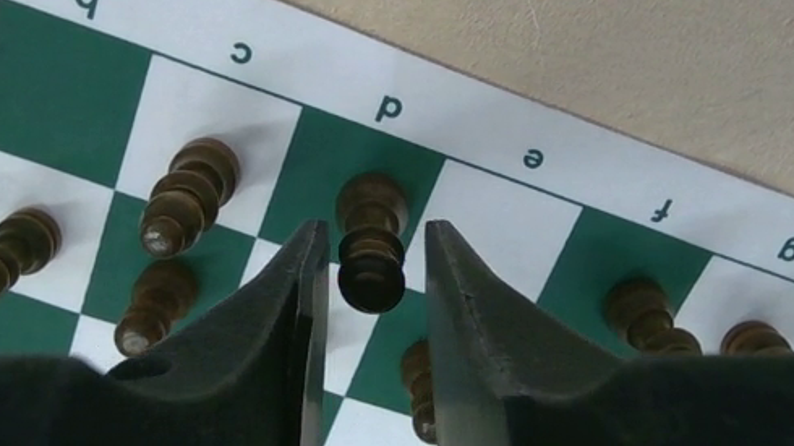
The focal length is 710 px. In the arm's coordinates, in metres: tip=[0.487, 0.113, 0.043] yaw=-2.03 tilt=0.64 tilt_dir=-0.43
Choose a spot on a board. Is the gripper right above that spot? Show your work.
Board: at (115, 54)
Spot straight below the gripper: (376, 234)
Error right in the picture ≈ -0.062 m
Error up in the picture ≈ 0.035 m
Picture right, in the arm's axes = (cos(yaw), sin(yaw)) = (cos(-2.03), sin(-2.03)) = (-0.443, -0.896)
Picture up, in the arm's axes = (-sin(yaw), cos(yaw)) = (0.896, -0.443)
Move = error right * picture right + error up * picture up = -0.062 * (-0.443, -0.896) + 0.035 * (0.896, -0.443) = (0.059, 0.040) m
New position = tip + move = (0.487, 0.113) + (0.059, 0.040) = (0.546, 0.153) m
Distance to move = sqrt(0.059^2 + 0.040^2) = 0.071 m
Lined up (within 0.02 m)? 0.071 >= 0.02, so no
